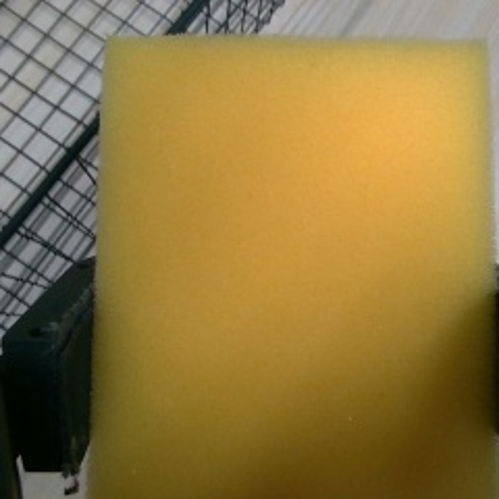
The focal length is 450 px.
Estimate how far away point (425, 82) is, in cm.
7.9
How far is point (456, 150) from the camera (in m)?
0.079
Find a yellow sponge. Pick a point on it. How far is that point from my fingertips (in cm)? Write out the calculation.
Where the fingertips would meet: pixel (279, 279), depth ≈ 11.4 cm
Yellow sponge: pixel (296, 271), depth ≈ 7.6 cm
Ahead = object depth - fingertip depth = 7.6 - 11.4 = -3.8 cm
Right of the fingertips ≈ 0.0 cm
Down from the fingertips ≈ -0.4 cm
Straight-line distance = sqrt(ahead^2 + right^2 + down^2) = sqrt((-3.8)^2 + 0.0^2 + (-0.4)^2) = 3.8 cm
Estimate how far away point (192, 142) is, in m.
0.077
